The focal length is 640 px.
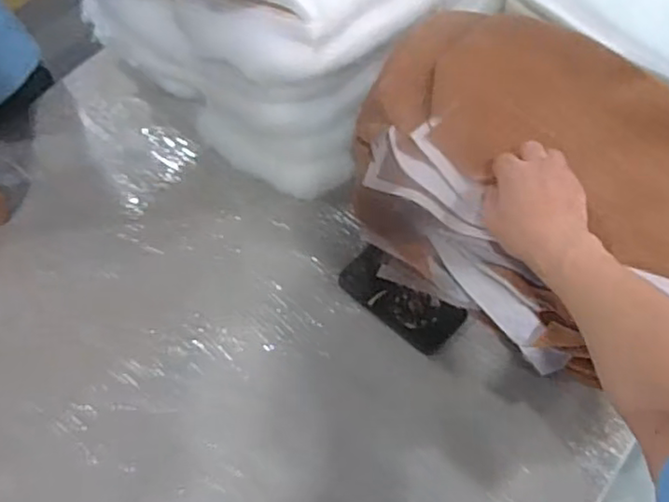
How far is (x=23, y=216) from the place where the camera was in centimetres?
96.0

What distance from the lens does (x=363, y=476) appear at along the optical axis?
2.283ft

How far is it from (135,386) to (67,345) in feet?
0.350

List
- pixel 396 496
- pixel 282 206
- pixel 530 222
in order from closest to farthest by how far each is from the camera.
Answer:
pixel 530 222 < pixel 396 496 < pixel 282 206

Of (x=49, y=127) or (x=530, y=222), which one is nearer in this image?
(x=530, y=222)

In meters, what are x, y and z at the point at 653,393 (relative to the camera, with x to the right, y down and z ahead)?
(0.214, 0.095, 0.404)

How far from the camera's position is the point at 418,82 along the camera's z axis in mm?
715

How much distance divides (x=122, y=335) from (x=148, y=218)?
174 mm

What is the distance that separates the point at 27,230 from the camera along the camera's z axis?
94.0 centimetres

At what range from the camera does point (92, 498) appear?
74.4 centimetres

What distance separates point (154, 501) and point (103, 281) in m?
0.304

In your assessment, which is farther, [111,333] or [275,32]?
[111,333]

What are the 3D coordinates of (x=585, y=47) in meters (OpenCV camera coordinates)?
(0.277, -0.223, 0.699)

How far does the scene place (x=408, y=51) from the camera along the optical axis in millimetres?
741

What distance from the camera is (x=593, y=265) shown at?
498 mm

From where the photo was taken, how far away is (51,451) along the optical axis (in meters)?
0.781

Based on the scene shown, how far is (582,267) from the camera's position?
50.9cm

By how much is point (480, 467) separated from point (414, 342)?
0.170 metres

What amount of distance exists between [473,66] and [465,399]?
0.386m

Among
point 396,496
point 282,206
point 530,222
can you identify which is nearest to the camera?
point 530,222

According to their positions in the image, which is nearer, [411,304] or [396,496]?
[396,496]

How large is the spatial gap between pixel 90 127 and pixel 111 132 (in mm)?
36

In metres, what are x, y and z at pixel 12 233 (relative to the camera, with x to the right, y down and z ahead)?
(-0.436, -0.020, 0.937)
